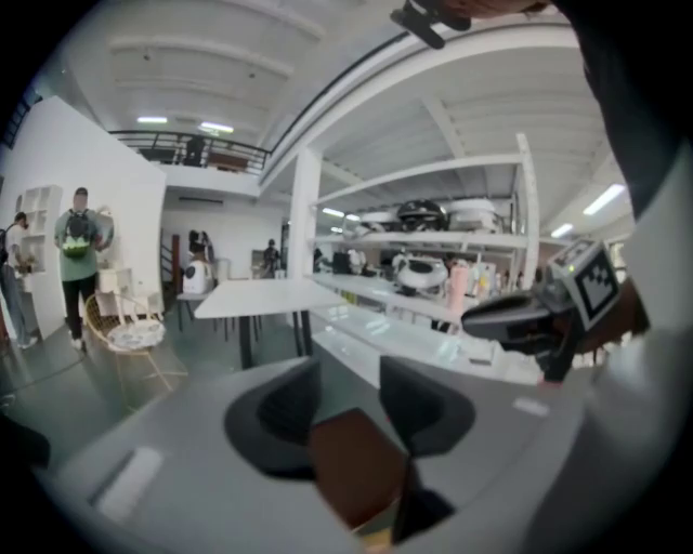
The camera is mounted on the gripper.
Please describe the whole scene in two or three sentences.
This is a wide, fisheye view of a bright indoor space with white walls, a high ceiling and an upper level behind a dark railing. White shelves holding various items stand beyond a grey surface in the foreground, where dark gripper fingers are near a brown object. A few people are standing on the left and farther back in the room.
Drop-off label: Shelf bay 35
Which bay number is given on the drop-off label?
Bay 35
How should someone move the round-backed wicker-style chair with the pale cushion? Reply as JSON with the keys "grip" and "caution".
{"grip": "Hold the frame firmly with both hands and lift it rather than dragging it.", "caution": "Keep the chair level so the loose-looking cushion does not slide off, and watch for people nearby."}
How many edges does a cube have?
A cube has twelve edges.
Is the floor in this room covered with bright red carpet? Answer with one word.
No
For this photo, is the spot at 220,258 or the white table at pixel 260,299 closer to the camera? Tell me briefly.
The white table at pixel 260,299, it seems.
